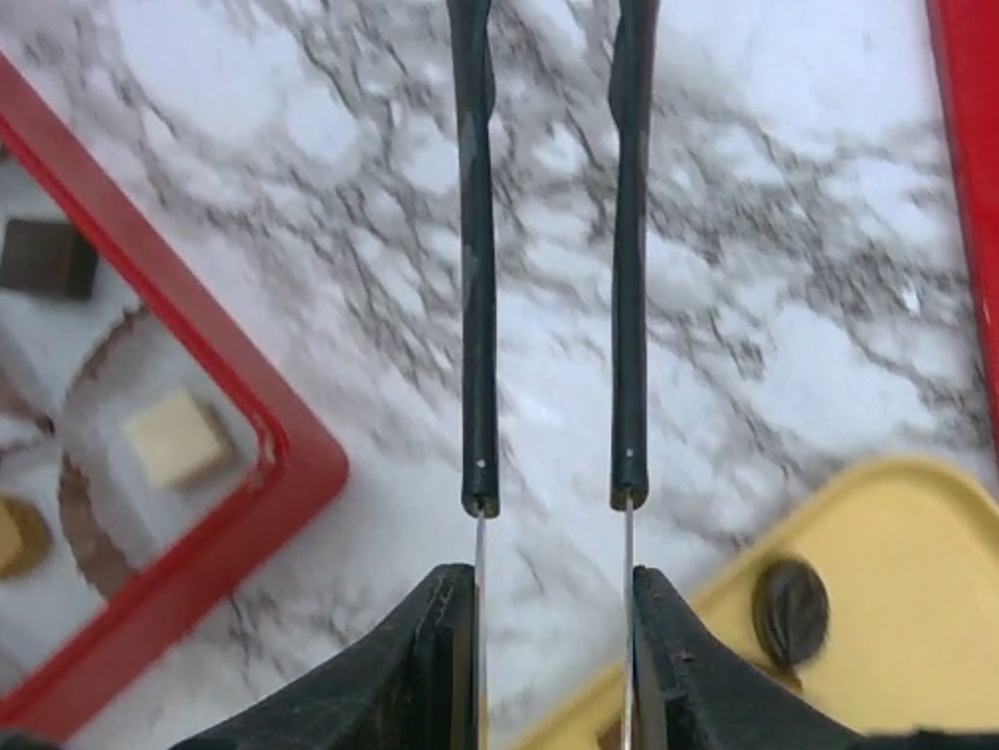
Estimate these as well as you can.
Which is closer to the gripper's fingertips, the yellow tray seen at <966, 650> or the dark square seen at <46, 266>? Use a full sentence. For the yellow tray seen at <966, 650> versus the dark square seen at <46, 266>, the item nearer the tool tip is the yellow tray.
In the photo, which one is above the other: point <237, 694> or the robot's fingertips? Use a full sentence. The robot's fingertips appear above point <237, 694> in the photo.
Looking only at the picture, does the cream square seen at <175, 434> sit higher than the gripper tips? Yes.
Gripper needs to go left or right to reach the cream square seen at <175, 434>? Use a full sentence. From the hand's current position, the cream square seen at <175, 434> is to the left.
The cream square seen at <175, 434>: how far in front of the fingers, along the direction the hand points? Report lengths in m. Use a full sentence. To be level with the cream square seen at <175, 434>, the gripper must still advance 0.110 metres.
